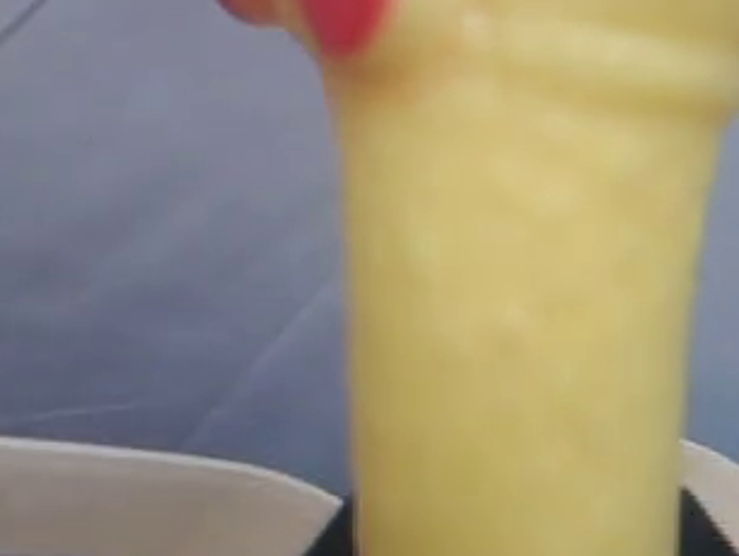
Which is closer to the camera if you compare the surface at x=575, y=165 and the surface at x=211, y=122?
The surface at x=575, y=165.
Which one is more distant from the lens: the surface at x=32, y=274 or the surface at x=522, y=400?
The surface at x=32, y=274.
Which is nearer to us in this shot, the surface at x=107, y=537 or the surface at x=728, y=27?
The surface at x=728, y=27.
Depth of the surface at x=242, y=313 from the viewer in inches? No need to be exact.
19 inches.
